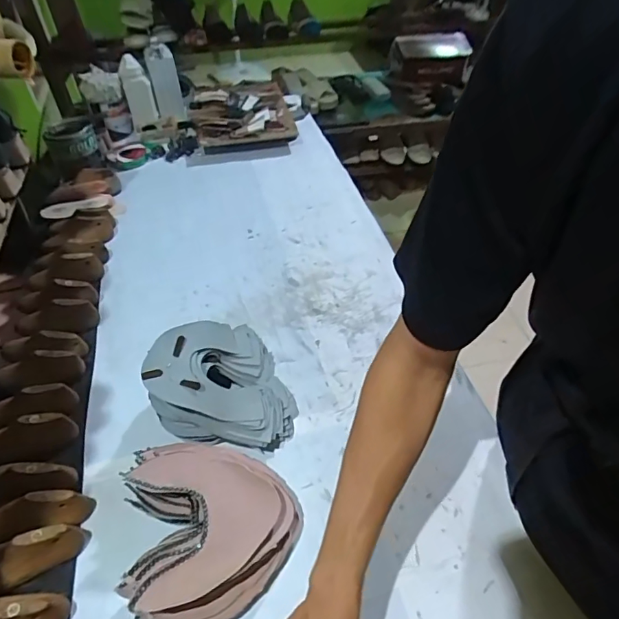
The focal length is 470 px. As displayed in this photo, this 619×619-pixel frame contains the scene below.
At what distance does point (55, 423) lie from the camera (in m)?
0.640

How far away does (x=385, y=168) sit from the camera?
6.474 feet

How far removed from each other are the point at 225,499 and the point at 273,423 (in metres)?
0.132

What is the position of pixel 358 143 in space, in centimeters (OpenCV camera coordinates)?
(19.1, -64.4, 182.9)

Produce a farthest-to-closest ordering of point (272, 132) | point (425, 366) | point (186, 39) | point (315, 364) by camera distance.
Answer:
point (186, 39) → point (272, 132) → point (315, 364) → point (425, 366)

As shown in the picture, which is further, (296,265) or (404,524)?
(296,265)

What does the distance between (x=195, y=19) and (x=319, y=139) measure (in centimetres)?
80.1

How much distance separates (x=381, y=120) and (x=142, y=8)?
88.3 centimetres

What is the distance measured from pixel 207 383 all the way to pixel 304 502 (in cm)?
20.0

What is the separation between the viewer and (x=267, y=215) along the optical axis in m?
1.039

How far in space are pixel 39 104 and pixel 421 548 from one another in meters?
2.595

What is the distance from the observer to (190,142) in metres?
1.260

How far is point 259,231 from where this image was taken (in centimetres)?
100.9

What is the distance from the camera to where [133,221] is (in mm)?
1070

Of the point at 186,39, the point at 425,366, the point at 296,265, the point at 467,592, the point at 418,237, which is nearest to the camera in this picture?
the point at 418,237

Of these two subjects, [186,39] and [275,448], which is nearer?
[275,448]

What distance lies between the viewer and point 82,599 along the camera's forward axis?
0.535 m

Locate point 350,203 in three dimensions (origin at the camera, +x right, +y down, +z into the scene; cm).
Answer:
(9.4, -24.3, 107.6)

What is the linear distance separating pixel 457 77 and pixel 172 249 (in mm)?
1592

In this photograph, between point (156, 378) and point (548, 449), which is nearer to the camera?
point (548, 449)

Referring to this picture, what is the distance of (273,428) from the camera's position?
651mm

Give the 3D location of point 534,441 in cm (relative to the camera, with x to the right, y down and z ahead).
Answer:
(21.2, 12.4, 44.6)

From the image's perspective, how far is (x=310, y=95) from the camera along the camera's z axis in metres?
1.691
